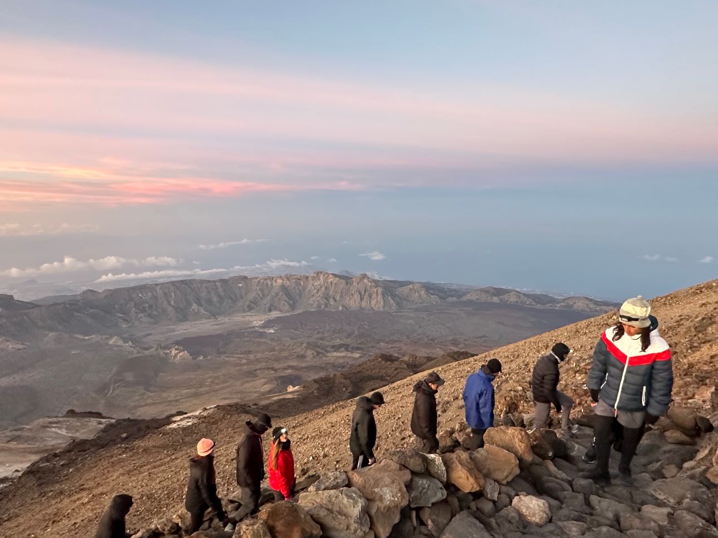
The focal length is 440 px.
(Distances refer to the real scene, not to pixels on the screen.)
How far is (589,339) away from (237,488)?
15.3 m

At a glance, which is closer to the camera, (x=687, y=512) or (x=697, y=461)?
(x=687, y=512)

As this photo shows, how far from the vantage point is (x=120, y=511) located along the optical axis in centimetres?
642

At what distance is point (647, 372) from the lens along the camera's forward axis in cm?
524

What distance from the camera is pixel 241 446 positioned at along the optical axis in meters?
6.99

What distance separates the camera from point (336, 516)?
473cm

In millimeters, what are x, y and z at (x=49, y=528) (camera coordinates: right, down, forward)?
(-10066, 8521, 14645)

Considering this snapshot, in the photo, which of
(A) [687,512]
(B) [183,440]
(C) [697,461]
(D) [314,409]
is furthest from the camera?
(D) [314,409]

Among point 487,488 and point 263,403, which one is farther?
point 263,403

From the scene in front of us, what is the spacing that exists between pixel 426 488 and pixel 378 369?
38758 mm

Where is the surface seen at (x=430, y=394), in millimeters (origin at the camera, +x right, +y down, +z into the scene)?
(1320, 2301, 7821)

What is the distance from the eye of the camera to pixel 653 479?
232 inches

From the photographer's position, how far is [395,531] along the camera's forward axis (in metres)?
4.97

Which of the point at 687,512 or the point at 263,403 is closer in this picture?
the point at 687,512

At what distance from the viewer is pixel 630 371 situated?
5270 millimetres

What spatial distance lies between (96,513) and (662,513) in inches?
643

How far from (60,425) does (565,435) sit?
4114 cm

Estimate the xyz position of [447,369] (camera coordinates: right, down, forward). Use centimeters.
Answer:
(528, 605, 2558)

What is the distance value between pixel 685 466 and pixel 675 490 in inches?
29.3

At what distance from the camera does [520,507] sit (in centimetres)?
524

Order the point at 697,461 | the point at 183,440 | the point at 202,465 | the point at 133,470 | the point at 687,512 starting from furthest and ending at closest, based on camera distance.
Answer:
1. the point at 183,440
2. the point at 133,470
3. the point at 202,465
4. the point at 697,461
5. the point at 687,512

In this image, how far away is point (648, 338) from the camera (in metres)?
5.15

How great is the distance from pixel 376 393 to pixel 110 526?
14.4 feet
